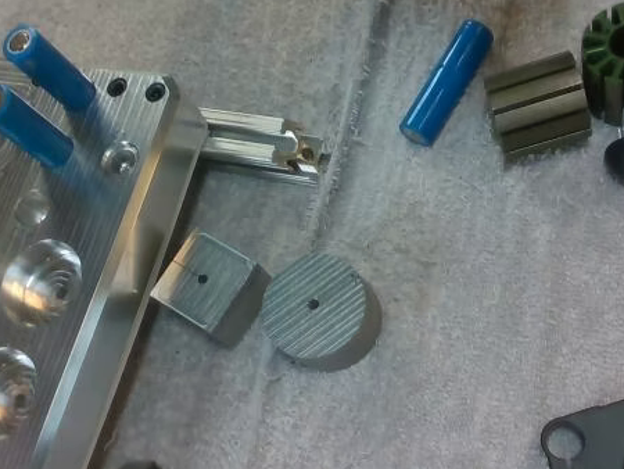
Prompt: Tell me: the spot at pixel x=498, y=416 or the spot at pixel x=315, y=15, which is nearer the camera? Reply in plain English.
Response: Looking at the spot at pixel x=498, y=416 and the spot at pixel x=315, y=15, the camera sits closer to the spot at pixel x=498, y=416.

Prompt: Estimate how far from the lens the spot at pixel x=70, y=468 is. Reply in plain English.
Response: The distance from the camera to the spot at pixel x=70, y=468 comes out to 15.0 in.

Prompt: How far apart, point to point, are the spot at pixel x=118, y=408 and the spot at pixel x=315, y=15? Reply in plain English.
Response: distance from the spot at pixel x=118, y=408 to the spot at pixel x=315, y=15 is roughly 9.2 in

